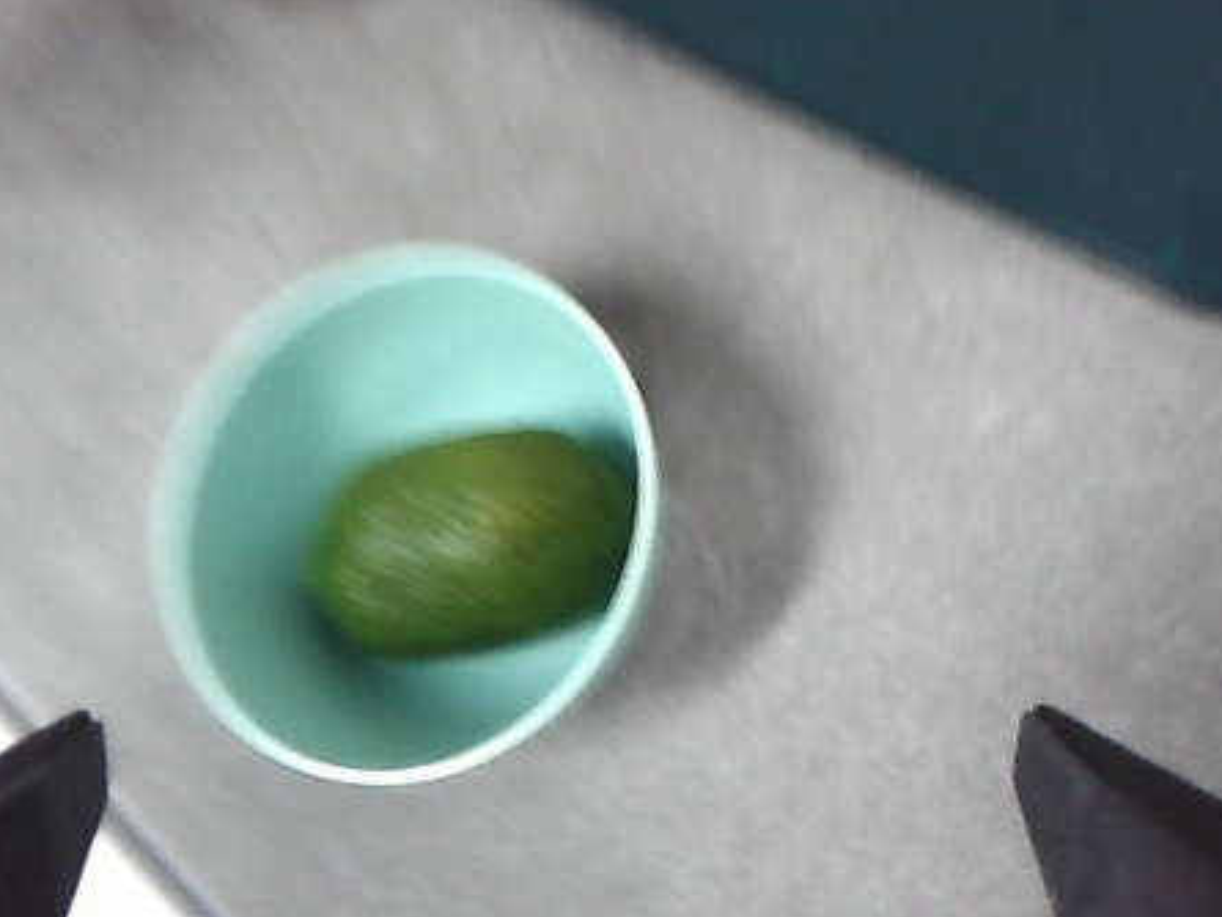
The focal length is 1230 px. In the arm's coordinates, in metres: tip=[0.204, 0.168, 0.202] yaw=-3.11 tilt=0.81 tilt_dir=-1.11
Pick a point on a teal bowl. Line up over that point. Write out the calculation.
Teal bowl: at (402, 347)
Spot straight below the gripper: (871, 834)
Error right in the image: about -0.098 m
Error up in the image: about 0.114 m
Image right, in the arm's axes = (cos(yaw), sin(yaw)) = (cos(-3.11), sin(-3.11)) = (-1.000, -0.032)
Image up, in the arm's axes = (-sin(yaw), cos(yaw)) = (0.032, -1.000)
Move = error right * image right + error up * image up = -0.098 * (-1.000, -0.032) + 0.114 * (0.032, -1.000) = (0.102, -0.111) m
Target = tip + move = (0.204, 0.168) + (0.102, -0.111) = (0.306, 0.057) m
Length of the move = sqrt(0.102^2 + (-0.111)^2) = 0.151 m
Lined up before the move (within 0.02 m)? 0.151 >= 0.02, so no
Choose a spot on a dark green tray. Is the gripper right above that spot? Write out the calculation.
Dark green tray: at (1127, 17)
Spot straight below the gripper: (871, 834)
Error right in the image: about 0.076 m
Error up in the image: about 0.186 m
Image right, in the arm's axes = (cos(yaw), sin(yaw)) = (cos(-3.11), sin(-3.11)) = (-1.000, -0.032)
Image up, in the arm's axes = (-sin(yaw), cos(yaw)) = (0.032, -1.000)
Move = error right * image right + error up * image up = 0.076 * (-1.000, -0.032) + 0.186 * (0.032, -1.000) = (-0.070, -0.188) m
Target = tip + move = (0.204, 0.168) + (-0.070, -0.188) = (0.134, -0.020) m
Length of the move = sqrt((-0.070)^2 + (-0.188)^2) = 0.201 m
Lined up (within 0.02 m)? 0.201 >= 0.02, so no
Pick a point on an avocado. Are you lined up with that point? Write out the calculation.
Avocado: at (462, 544)
Spot straight below the gripper: (871, 834)
Error right in the image: about -0.076 m
Error up in the image: about 0.059 m
Image right, in the arm's axes = (cos(yaw), sin(yaw)) = (cos(-3.11), sin(-3.11)) = (-1.000, -0.032)
Image up, in the arm's axes = (-sin(yaw), cos(yaw)) = (0.032, -1.000)
Move = error right * image right + error up * image up = -0.076 * (-1.000, -0.032) + 0.059 * (0.032, -1.000) = (0.078, -0.057) m
Target = tip + move = (0.204, 0.168) + (0.078, -0.057) = (0.282, 0.111) m
Length of the move = sqrt(0.078^2 + (-0.057)^2) = 0.097 m
Lined up (within 0.02 m)? 0.097 >= 0.02, so no
